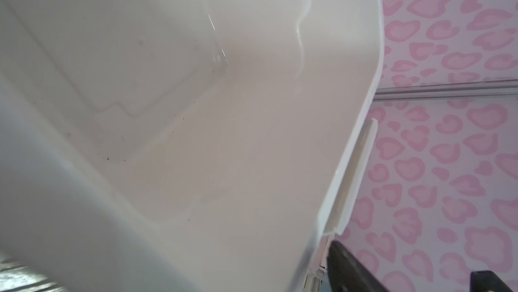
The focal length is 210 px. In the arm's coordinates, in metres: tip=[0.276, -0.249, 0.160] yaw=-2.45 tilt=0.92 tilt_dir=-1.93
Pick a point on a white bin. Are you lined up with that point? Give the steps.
White bin: at (174, 105)
Where the gripper would land, going straight down: (110, 182)
Offset right in the image ~ 0.066 m
Offset up in the image ~ 0.067 m
Image right, in the arm's axes = (cos(yaw), sin(yaw)) = (cos(-2.45), sin(-2.45)) = (-0.770, -0.638)
Image up, in the arm's axes = (-sin(yaw), cos(yaw)) = (0.638, -0.770)
Move = offset right * image right + offset up * image up = 0.066 * (-0.770, -0.638) + 0.067 * (0.638, -0.770) = (-0.008, -0.094) m
Goal = tip + move = (0.276, -0.249) + (-0.008, -0.094) = (0.268, -0.343) m
Length of the move = sqrt((-0.008)**2 + (-0.094)**2) = 0.094 m
Lined up (within 0.02 m)? 0.094 >= 0.02, so no
